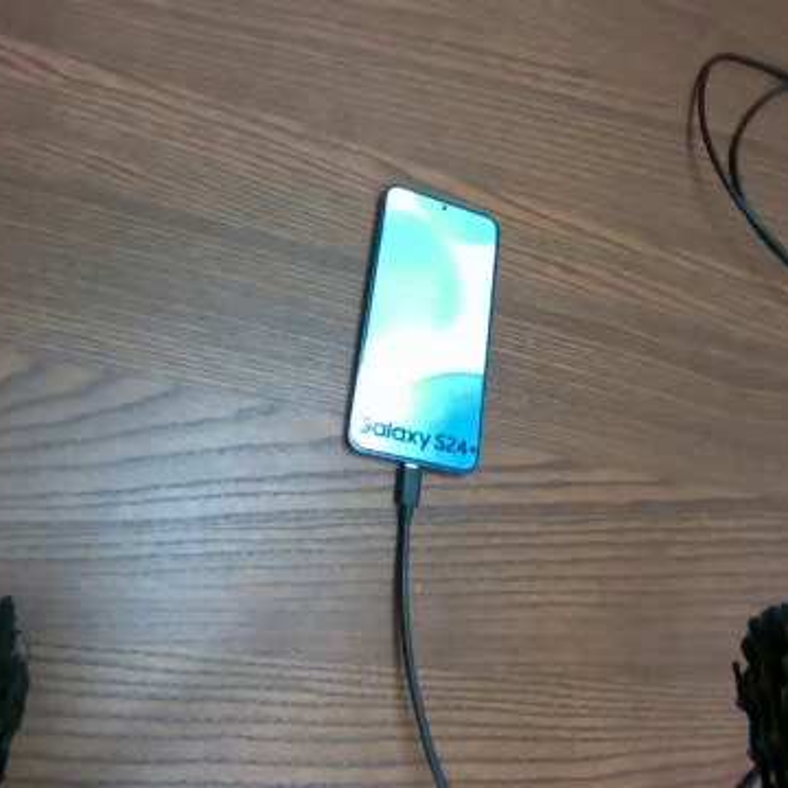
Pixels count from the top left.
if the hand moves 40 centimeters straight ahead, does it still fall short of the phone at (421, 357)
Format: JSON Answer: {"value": false}
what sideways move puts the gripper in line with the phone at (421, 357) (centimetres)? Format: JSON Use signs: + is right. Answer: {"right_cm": 3.2}
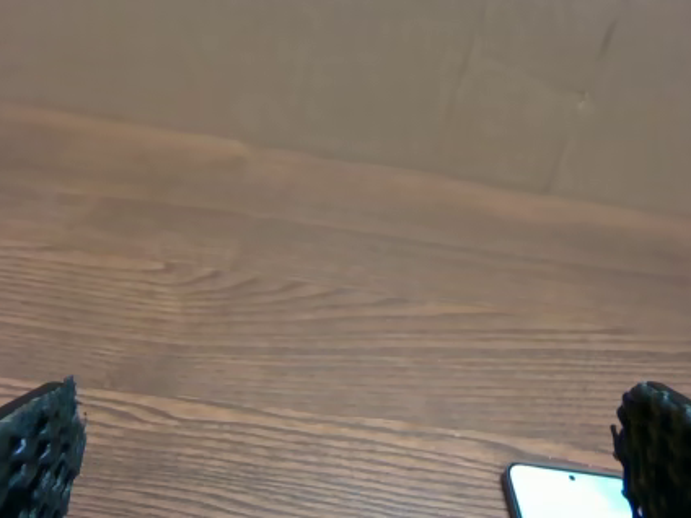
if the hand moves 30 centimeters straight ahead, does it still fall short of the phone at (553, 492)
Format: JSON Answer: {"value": false}
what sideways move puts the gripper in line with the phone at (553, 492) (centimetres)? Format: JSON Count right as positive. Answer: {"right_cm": 11.5}
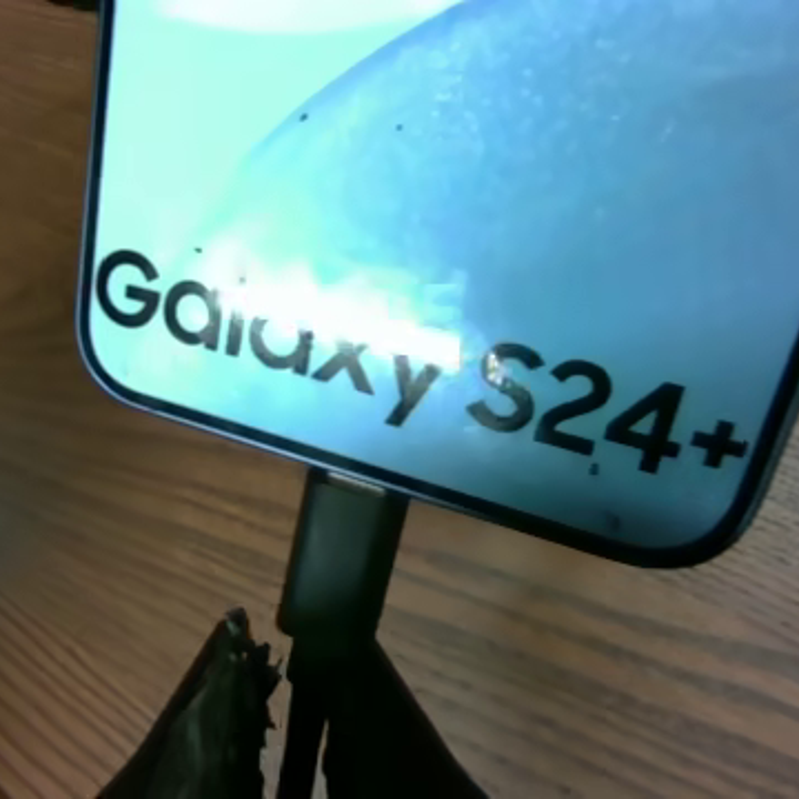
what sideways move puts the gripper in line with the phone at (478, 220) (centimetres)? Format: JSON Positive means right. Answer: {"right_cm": 1.6}
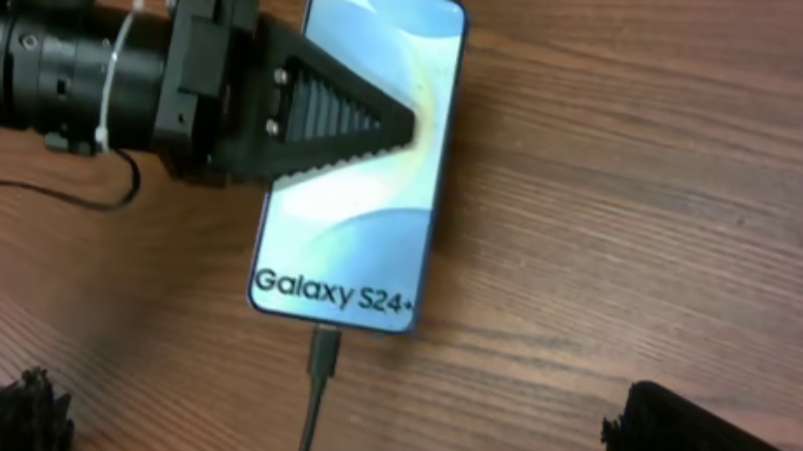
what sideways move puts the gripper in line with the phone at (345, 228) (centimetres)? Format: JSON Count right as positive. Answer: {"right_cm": -0.3}
